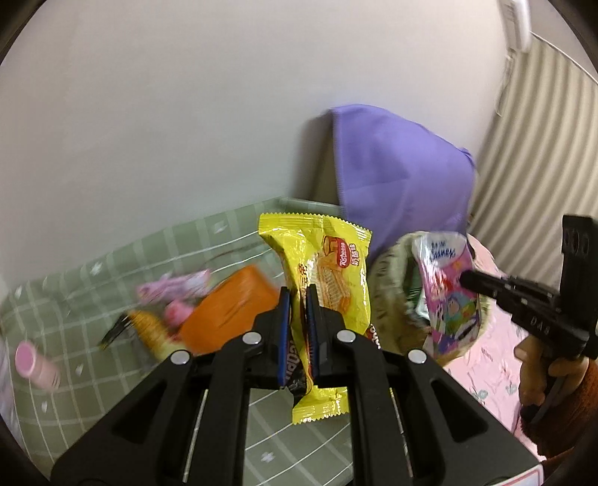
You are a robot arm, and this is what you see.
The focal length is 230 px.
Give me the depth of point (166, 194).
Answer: Point (166, 194) lies at roughly 26.4 centimetres from the camera.
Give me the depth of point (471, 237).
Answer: Point (471, 237) lies at roughly 113.4 centimetres from the camera.
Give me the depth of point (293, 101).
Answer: Point (293, 101) lies at roughly 29.3 centimetres from the camera.
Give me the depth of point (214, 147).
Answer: Point (214, 147) lies at roughly 27.1 centimetres from the camera.
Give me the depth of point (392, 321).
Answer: Point (392, 321) lies at roughly 28.4 centimetres from the camera.
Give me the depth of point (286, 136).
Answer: Point (286, 136) lies at roughly 32.6 centimetres from the camera.
